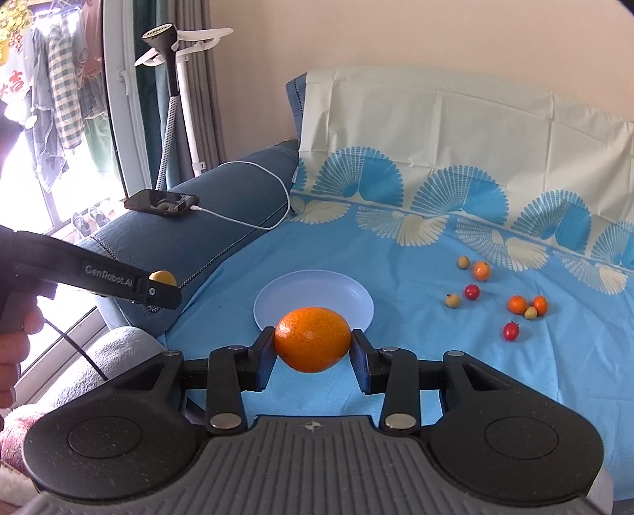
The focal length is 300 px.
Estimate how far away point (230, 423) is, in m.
0.057
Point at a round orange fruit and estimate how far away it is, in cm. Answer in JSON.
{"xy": [311, 338], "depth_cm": 12.3}
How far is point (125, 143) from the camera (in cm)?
98.6
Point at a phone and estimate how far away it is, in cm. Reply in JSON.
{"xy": [148, 201], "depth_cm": 51.4}
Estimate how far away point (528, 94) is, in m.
0.521
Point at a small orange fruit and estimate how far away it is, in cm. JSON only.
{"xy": [516, 304], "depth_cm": 45.4}
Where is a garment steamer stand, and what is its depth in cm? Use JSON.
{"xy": [163, 38], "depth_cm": 59.8}
